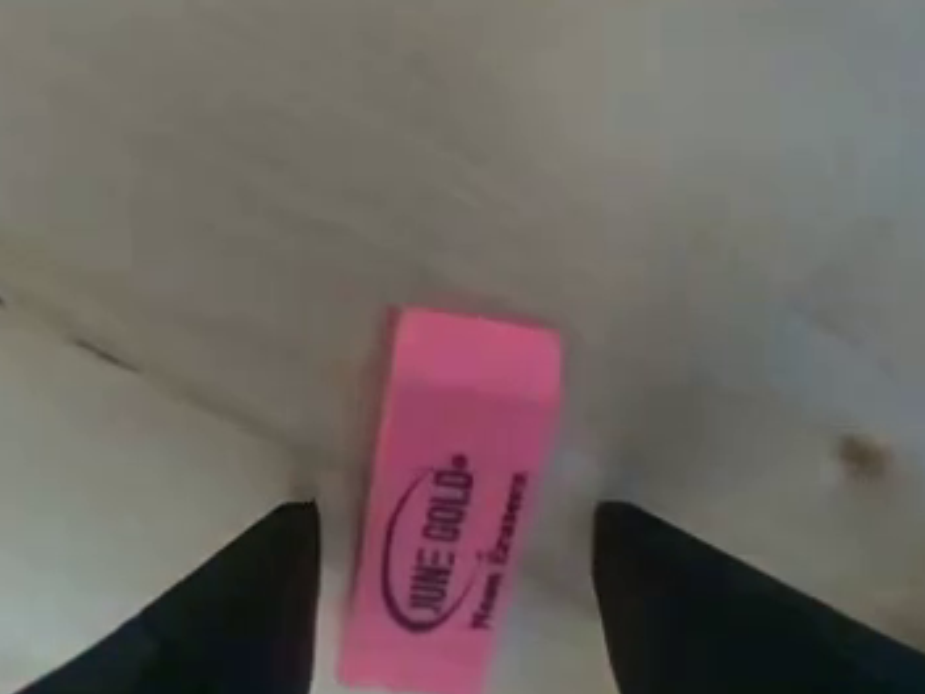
How far are you from the pink eraser @ <453, 508>? Measure from the fingertips. A rough figure will do. 11 millimetres away.
